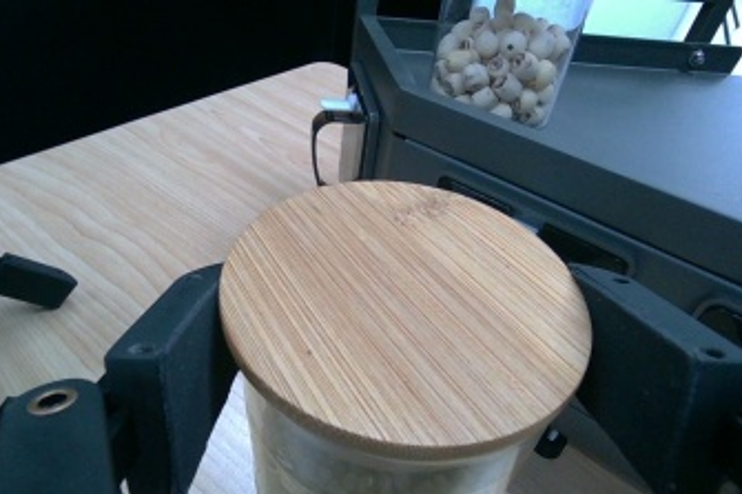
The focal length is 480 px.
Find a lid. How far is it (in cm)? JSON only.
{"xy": [404, 317], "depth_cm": 7.9}
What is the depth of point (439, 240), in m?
0.095
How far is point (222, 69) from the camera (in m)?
1.297
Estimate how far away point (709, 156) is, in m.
0.237
